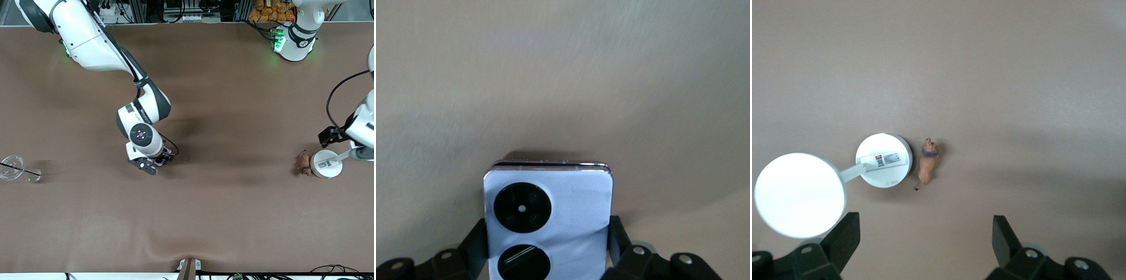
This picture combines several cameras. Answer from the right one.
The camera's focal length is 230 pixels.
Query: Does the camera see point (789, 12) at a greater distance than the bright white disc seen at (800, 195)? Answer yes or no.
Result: yes
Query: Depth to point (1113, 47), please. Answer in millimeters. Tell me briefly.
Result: The range from the camera to point (1113, 47) is 461 mm.
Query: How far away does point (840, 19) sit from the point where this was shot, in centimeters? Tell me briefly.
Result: Along the camera's viewing axis, point (840, 19) is 49 cm out.
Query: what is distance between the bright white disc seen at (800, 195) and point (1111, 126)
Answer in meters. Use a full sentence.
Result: A string stretched from the bright white disc seen at (800, 195) to point (1111, 126) would measure 0.59 m.
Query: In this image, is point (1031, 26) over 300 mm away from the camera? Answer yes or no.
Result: yes
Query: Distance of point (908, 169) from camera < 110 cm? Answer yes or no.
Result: yes
